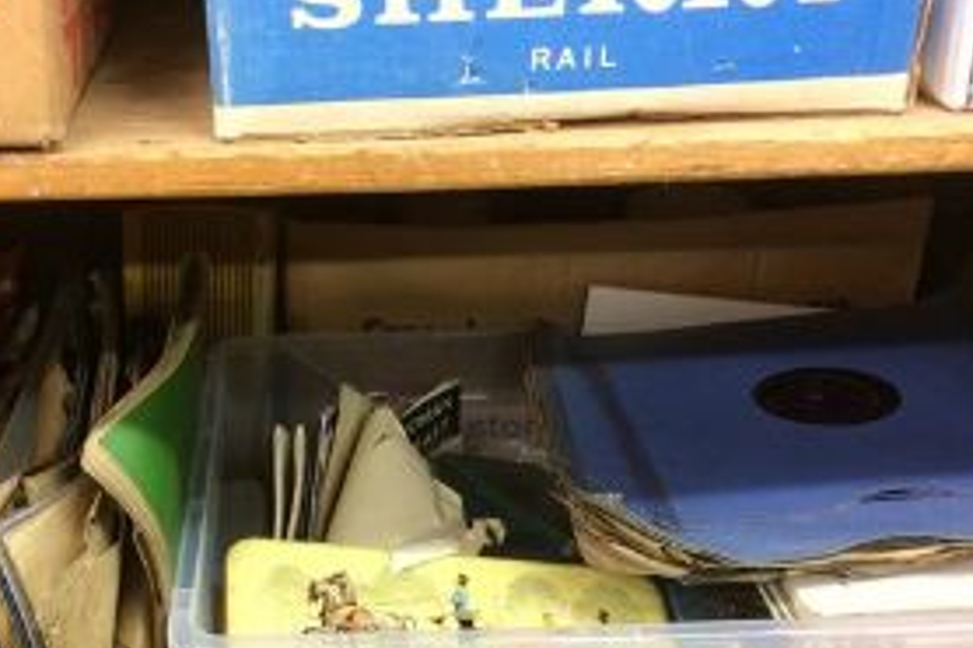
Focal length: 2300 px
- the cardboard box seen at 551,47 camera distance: 89.1cm.
